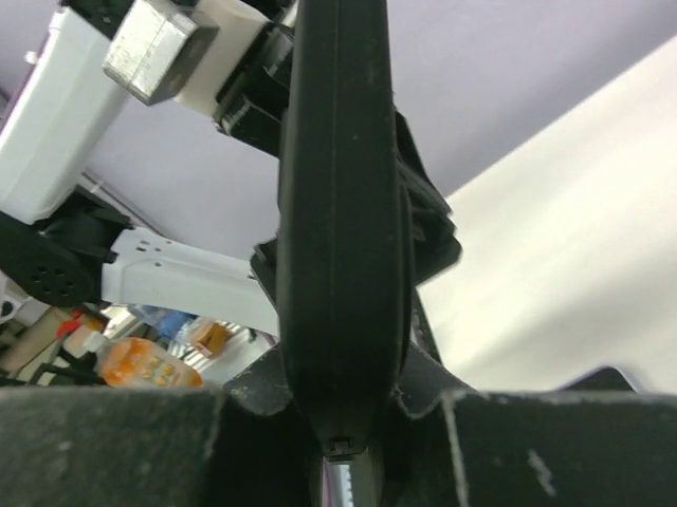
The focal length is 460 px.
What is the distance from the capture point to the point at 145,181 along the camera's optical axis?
717 millimetres

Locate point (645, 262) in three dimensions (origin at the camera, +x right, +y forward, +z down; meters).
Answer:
(0.286, 0.414, 0.008)

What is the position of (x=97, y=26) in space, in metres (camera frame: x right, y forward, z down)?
(-0.149, 0.286, -0.141)

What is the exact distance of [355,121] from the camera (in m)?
0.06

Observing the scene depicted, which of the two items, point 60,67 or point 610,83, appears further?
point 610,83

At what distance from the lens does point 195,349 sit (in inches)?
37.03

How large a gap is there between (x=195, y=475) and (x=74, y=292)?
0.43 metres

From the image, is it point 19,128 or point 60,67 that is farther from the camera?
point 19,128

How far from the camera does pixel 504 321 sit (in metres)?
0.48

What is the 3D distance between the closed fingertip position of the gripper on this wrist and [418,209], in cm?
12.1

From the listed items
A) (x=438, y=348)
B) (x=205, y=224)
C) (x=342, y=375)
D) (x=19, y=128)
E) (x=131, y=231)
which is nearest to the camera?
(x=342, y=375)

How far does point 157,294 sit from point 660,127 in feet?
1.87

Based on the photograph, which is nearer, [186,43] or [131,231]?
[186,43]

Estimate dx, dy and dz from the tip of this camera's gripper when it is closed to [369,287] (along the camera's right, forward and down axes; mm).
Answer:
(1, -93, -13)

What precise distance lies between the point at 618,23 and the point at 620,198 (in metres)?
0.32

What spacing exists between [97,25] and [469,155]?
0.57 metres

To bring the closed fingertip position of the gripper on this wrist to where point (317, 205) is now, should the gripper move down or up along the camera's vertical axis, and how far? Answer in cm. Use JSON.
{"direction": "up", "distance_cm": 2.3}

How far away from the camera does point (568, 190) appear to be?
21.24 inches

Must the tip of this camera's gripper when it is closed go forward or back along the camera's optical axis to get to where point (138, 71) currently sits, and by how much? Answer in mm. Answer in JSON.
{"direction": "forward", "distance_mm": 41}

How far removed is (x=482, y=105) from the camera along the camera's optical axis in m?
0.68

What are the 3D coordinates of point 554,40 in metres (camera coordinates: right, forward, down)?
(0.308, 0.638, -0.303)

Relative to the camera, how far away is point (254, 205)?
74.9cm

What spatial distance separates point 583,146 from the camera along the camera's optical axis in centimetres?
57.2

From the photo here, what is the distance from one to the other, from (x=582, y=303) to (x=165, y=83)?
0.41 m

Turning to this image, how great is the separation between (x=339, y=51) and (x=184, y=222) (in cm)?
73.9

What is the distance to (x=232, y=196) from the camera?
73.9 cm

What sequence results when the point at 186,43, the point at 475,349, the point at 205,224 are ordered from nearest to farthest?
the point at 186,43 → the point at 475,349 → the point at 205,224
